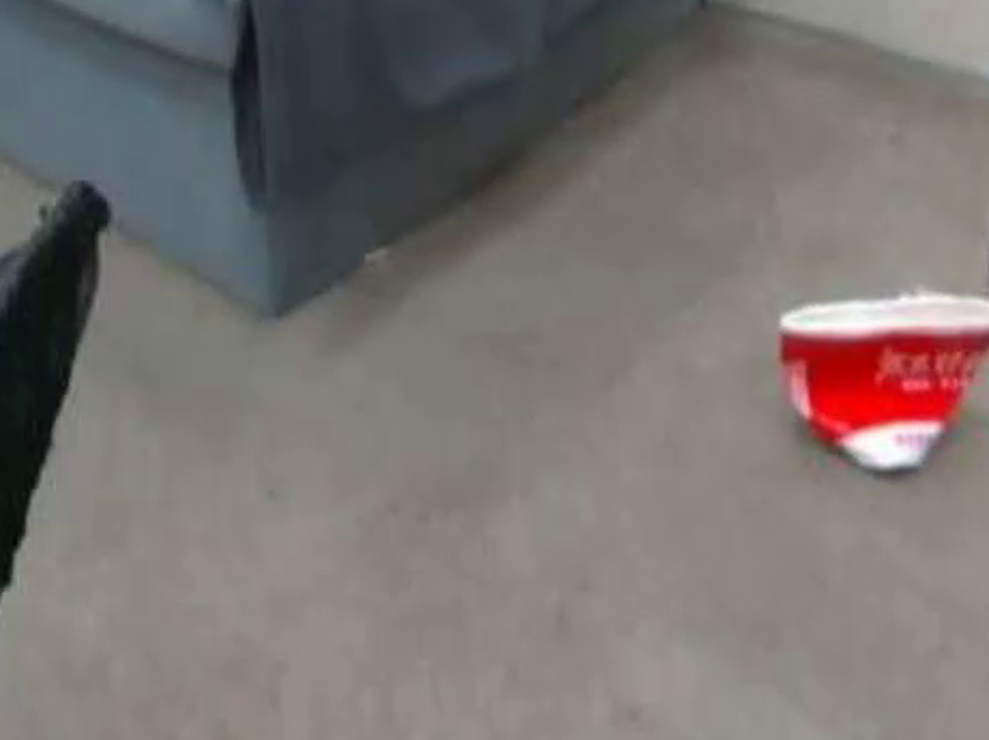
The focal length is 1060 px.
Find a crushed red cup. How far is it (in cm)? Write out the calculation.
Location: (878, 370)
Edge pixels: (787, 395), (975, 374)
Size in the image = √((975 − 787)² + (395 − 374)²) = 189 px
Real size ≈ 12.7 cm
Distance = focal length × real size ÷ size in the image = 1060 × 12.7 ÷ 189 = 71.2 cm
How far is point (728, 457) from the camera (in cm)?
73.2
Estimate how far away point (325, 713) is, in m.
0.587
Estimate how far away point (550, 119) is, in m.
1.102
